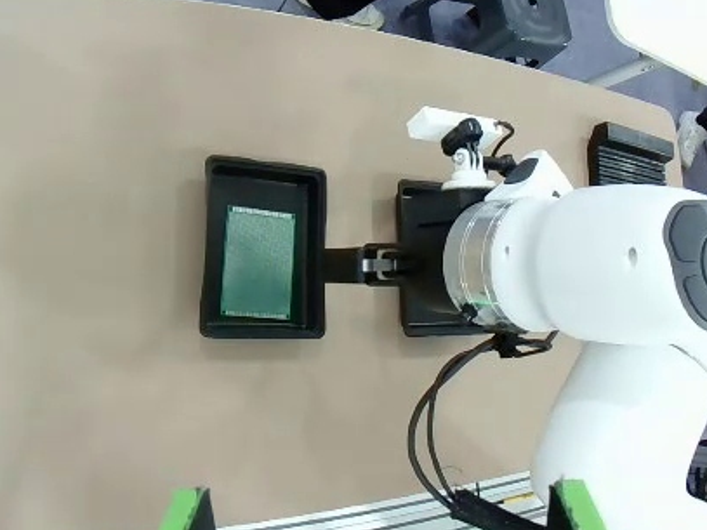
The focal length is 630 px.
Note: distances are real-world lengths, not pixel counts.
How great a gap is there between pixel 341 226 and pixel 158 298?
22.9 centimetres

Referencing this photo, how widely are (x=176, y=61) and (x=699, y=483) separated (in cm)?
224.7

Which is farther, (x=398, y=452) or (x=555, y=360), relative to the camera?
(x=555, y=360)

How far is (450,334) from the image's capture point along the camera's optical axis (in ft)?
2.469

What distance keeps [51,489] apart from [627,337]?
0.553 metres

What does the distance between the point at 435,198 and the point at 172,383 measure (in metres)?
0.351

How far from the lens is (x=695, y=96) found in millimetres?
2697

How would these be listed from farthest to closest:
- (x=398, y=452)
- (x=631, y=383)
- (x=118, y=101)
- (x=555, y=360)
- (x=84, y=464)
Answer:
1. (x=555, y=360)
2. (x=398, y=452)
3. (x=118, y=101)
4. (x=84, y=464)
5. (x=631, y=383)

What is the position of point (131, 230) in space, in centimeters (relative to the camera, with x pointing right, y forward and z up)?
(-23.2, 62.7, 3.8)

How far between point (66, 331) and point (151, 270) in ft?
0.359

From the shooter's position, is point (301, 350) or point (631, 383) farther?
point (301, 350)

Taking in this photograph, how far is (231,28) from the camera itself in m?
0.699

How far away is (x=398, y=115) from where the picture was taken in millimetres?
787

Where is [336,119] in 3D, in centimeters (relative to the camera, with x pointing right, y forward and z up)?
(-2.2, 74.7, 17.7)

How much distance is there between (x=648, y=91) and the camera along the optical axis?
2.508 metres

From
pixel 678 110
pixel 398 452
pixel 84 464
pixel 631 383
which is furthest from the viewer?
pixel 678 110

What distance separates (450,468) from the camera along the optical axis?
769 mm

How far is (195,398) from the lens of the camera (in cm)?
64.0

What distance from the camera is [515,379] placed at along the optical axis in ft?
2.722

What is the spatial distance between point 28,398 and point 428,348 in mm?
470

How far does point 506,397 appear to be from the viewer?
32.33 inches

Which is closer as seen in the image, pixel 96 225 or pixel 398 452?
pixel 96 225

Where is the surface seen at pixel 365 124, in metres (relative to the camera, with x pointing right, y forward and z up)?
(0.014, 0.766, 0.175)
